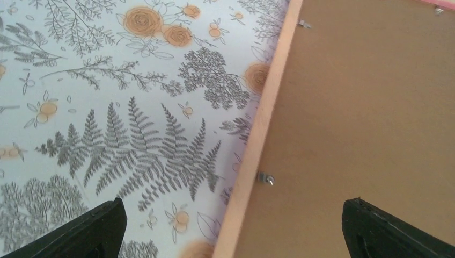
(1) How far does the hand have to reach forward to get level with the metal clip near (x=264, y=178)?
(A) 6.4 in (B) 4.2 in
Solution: (B) 4.2 in
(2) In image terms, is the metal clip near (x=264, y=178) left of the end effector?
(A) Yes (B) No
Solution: (B) No
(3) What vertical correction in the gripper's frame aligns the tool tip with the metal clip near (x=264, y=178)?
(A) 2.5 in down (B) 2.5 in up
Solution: (A) 2.5 in down
